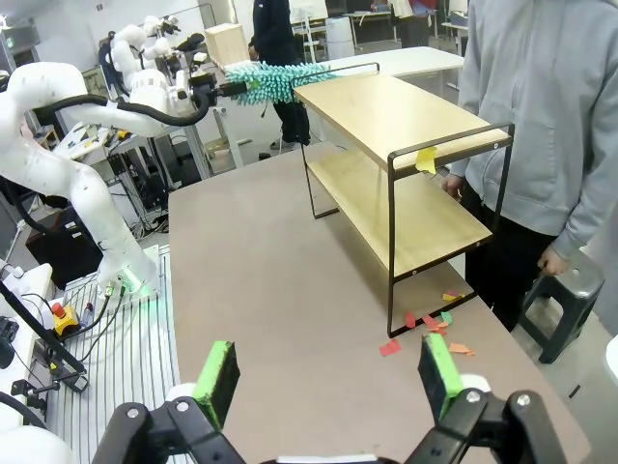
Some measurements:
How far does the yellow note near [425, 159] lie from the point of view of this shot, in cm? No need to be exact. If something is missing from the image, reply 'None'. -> 39 cm.
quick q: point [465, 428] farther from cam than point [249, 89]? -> No.
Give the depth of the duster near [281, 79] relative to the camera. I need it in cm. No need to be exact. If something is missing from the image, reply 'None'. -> 84 cm.
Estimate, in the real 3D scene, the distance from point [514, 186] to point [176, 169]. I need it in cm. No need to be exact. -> 240 cm.
